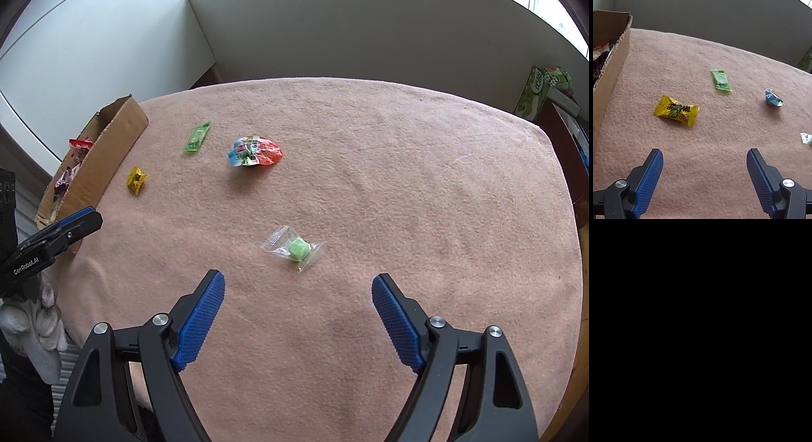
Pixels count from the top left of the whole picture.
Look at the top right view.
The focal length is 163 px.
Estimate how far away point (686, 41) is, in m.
0.294
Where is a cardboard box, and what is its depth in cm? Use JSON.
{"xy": [602, 91], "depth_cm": 13.0}
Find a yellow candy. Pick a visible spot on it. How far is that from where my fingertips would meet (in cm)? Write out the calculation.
Where the fingertips would meet: at (705, 151), depth ~ 13.1 cm
Yellow candy: at (677, 111), depth ~ 18.4 cm
Forward = object depth - fingertip depth = 18.4 - 13.1 = 5.3 cm
Right of the fingertips ~ -3.2 cm
Down from the fingertips ~ -3.2 cm
Total distance = sqrt(forward**2 + right**2 + down**2) = sqrt(5.3**2 + (-3.2)**2 + (-3.2)**2) = 7.0 cm
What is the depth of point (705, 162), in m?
0.163
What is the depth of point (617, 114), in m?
0.164
